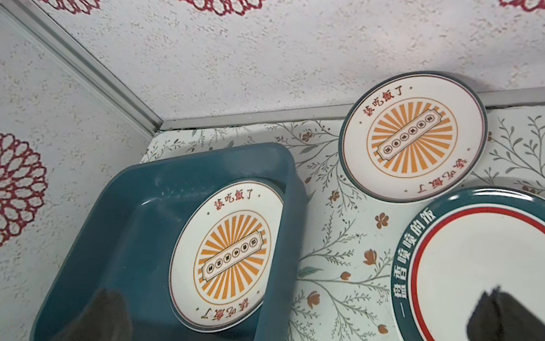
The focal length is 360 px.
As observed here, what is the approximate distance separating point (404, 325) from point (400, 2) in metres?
0.31

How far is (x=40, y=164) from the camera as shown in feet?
2.22

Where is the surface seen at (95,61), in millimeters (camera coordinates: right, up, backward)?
(-330, 197, -699)

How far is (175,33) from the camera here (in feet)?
1.83

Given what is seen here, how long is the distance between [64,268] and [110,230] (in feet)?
0.24

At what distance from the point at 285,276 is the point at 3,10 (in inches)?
23.74

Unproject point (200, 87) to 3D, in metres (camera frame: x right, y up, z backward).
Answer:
(-0.126, 0.144, -0.659)

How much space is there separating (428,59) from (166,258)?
0.44 meters

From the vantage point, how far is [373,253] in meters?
0.40

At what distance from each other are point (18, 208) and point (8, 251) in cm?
6.2

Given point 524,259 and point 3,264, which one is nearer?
point 524,259

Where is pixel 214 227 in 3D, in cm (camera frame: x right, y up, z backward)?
(-7.5, -6.7, -52.3)

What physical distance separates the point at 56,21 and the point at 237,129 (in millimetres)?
357

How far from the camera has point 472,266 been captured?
33.9 centimetres

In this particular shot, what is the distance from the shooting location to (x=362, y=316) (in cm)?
38.1

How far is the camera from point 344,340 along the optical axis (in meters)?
0.38

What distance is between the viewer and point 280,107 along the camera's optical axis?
0.63 meters

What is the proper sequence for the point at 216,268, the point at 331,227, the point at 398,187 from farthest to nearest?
the point at 216,268 → the point at 331,227 → the point at 398,187

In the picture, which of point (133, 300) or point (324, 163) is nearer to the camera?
point (324, 163)

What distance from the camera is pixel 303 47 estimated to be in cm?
49.3

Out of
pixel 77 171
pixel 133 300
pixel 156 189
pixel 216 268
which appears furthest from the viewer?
pixel 77 171

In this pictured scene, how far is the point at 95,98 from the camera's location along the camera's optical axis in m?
0.74

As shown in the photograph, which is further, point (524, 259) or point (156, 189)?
point (156, 189)
